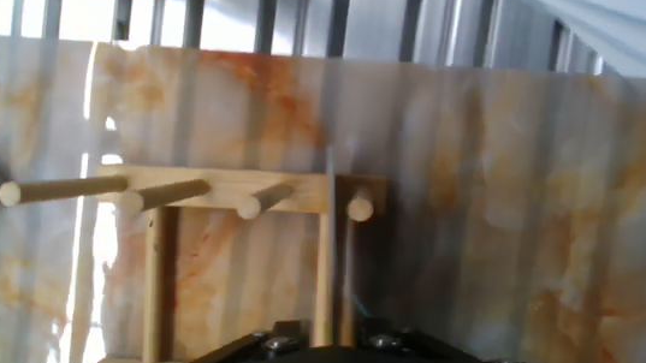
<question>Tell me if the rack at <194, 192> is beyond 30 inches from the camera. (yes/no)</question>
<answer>no</answer>
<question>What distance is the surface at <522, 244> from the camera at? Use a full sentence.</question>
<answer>In camera coordinates, the surface at <522, 244> has a depth of 12 inches.</answer>
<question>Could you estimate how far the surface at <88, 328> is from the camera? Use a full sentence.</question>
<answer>The photo places the surface at <88, 328> at a depth of 13 inches.</answer>
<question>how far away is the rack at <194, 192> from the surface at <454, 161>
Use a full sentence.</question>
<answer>Taking depth into account, the surface at <454, 161> and the rack at <194, 192> are 5 inches apart.</answer>
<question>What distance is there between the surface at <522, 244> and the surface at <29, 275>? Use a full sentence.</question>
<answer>distance from the surface at <522, 244> to the surface at <29, 275> is roughly 11 inches</answer>
